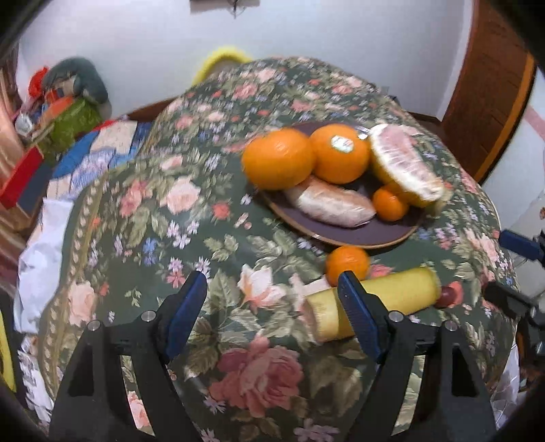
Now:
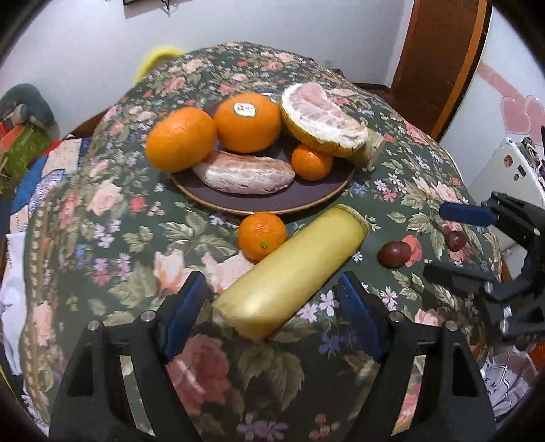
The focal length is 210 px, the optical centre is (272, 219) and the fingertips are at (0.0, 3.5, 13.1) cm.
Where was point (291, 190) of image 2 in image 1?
[370, 227]
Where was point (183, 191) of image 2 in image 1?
[274, 210]
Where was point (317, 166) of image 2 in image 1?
[396, 209]
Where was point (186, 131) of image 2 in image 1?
[291, 156]
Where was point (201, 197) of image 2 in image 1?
[296, 220]
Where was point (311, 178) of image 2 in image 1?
[388, 219]
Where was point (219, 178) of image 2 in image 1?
[312, 205]
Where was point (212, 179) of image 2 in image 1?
[305, 204]
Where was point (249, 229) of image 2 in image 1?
[341, 260]
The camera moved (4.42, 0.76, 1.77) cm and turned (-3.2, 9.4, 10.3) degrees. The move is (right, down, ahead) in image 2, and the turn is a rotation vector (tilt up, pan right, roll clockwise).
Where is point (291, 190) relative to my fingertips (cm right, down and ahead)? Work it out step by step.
Same point in image 1: (370, 227)
Lens distortion: too large to triangulate
Estimated depth ≈ 17.9 cm
Right of the camera = (x - centre x) * depth / focal length = (291 - 272) * 17.9 / 210 = 1.6 cm
Down from the camera = (y - centre y) * depth / focal length = (190 - 219) * 17.9 / 210 = -2.5 cm
From the fingertips = (right, down, depth) - fingertips = (1.6, -2.5, 17.9) - (0.0, 3.5, 13.1) = (1.6, -6.0, 4.8) cm
Between the fingers? no
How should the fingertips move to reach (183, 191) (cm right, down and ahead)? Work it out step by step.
Same point in image 1: (274, 210)
Lens distortion: too large to triangulate
Estimated depth ≈ 16.0 cm
Right of the camera ≈ -7.3 cm
Down from the camera ≈ -2.3 cm
From the fingertips = (right, down, depth) - fingertips = (-7.3, -2.3, 16.0) - (0.0, 3.5, 13.1) = (-7.3, -5.8, 2.9) cm
Between the fingers? no
